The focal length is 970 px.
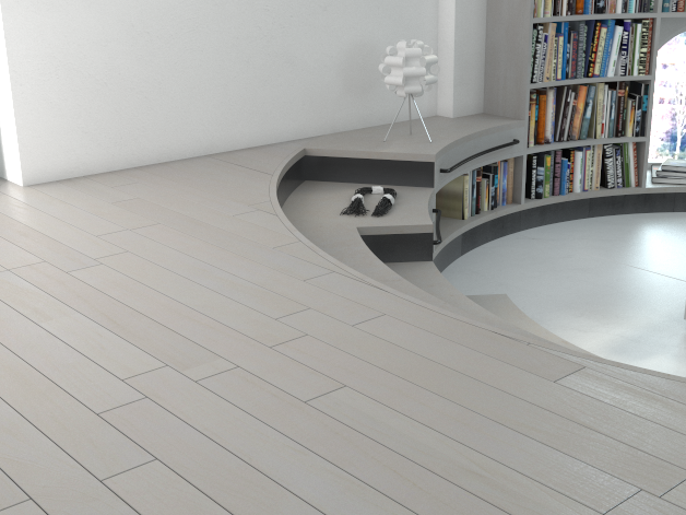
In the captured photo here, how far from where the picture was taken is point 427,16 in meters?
5.69

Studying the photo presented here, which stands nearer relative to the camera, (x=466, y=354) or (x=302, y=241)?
(x=466, y=354)

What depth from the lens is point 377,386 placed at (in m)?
2.38

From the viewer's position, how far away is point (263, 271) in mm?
3206

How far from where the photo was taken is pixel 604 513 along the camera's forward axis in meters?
1.84

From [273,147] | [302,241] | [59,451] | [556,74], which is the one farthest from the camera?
[556,74]

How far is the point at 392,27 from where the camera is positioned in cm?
554

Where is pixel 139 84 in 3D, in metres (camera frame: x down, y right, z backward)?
(-0.81, -0.96, -4.60)

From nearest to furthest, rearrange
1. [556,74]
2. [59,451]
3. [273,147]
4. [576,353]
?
1. [59,451]
2. [576,353]
3. [273,147]
4. [556,74]

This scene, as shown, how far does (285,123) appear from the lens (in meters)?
5.20

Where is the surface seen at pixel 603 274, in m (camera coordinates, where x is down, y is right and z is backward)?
(0.09, 1.41, -5.19)

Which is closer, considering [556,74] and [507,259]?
[507,259]

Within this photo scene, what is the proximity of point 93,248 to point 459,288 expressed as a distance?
7.10 ft

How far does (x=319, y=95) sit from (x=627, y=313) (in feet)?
6.59

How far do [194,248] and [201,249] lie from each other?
28mm

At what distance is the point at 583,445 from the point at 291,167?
298 cm

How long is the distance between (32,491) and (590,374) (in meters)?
1.34

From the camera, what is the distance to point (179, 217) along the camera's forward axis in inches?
151

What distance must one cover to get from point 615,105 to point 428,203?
2.04m

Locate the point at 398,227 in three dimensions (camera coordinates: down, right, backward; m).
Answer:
(-0.13, 0.25, -4.31)

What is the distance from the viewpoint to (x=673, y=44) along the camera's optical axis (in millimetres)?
22003

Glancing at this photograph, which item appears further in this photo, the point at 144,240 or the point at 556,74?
the point at 556,74

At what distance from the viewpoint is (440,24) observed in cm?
576
